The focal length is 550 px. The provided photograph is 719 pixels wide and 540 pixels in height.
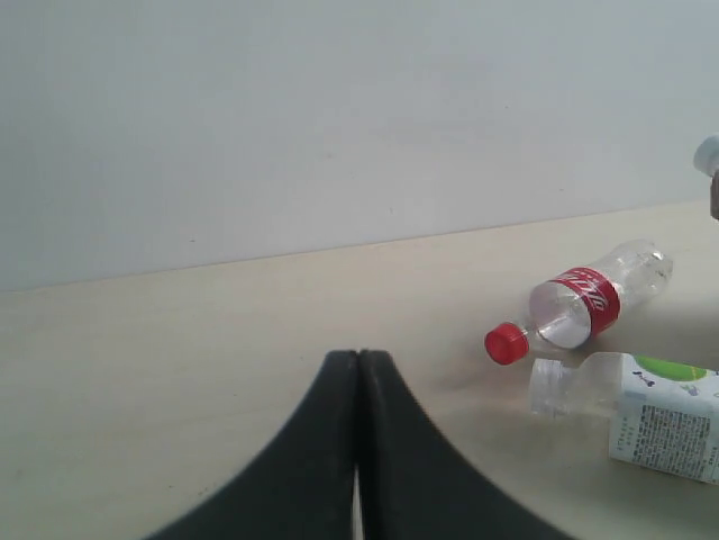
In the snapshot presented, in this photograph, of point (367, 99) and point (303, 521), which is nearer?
point (303, 521)

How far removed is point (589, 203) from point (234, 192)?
491 mm

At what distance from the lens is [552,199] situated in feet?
2.518

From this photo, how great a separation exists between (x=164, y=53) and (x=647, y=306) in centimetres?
55.6

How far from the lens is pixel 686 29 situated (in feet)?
2.271

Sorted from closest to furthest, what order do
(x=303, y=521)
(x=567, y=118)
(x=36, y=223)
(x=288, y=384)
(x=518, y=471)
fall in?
(x=303, y=521) → (x=518, y=471) → (x=288, y=384) → (x=36, y=223) → (x=567, y=118)

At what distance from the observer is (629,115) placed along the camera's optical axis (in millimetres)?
733

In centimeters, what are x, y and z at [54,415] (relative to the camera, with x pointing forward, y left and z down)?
(44.6, 24.2, 13.6)

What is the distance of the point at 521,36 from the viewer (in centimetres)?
64.8

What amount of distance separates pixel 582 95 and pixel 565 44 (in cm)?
7.2

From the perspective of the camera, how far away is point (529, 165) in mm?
733

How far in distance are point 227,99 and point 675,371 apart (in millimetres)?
489

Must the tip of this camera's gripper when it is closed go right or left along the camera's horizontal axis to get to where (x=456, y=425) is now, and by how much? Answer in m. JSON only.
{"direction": "right", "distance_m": 0.073}

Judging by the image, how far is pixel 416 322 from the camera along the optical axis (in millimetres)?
550

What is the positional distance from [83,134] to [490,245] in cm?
49.3

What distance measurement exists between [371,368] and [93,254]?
635 mm

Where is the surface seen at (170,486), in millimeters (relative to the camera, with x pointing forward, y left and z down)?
(376, 126, 162)

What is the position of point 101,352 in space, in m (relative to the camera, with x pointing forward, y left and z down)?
(0.527, 0.241, 0.101)

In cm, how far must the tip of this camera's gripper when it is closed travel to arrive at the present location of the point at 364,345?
40.2

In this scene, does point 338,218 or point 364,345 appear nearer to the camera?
point 364,345

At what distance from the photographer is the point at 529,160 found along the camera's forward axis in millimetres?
729

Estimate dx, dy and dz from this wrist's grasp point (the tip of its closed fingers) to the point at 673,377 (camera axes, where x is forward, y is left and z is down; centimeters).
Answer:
(23.1, -19.7, 5.1)

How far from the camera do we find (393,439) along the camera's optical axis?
0.267 ft

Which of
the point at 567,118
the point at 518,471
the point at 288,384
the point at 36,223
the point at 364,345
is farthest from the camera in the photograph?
the point at 567,118

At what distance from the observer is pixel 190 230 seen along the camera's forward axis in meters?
0.669

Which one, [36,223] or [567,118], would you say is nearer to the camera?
[36,223]

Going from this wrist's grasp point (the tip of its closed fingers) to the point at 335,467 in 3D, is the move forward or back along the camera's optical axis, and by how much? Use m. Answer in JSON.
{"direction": "back", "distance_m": 0.046}
